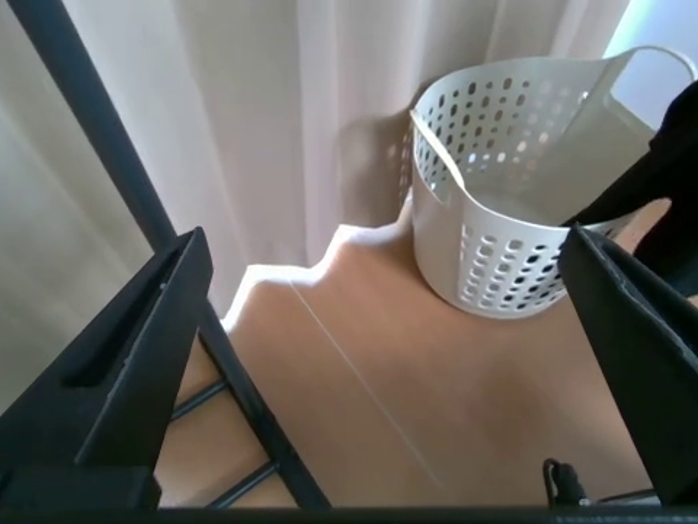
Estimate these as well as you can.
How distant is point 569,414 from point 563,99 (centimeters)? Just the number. 55.4
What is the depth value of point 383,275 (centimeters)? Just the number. 95.7
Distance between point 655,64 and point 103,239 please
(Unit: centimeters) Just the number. 107.8
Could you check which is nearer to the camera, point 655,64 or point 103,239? point 103,239
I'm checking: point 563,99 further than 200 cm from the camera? No
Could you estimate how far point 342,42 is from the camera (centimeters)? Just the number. 64.5
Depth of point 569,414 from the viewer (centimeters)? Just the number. 79.2
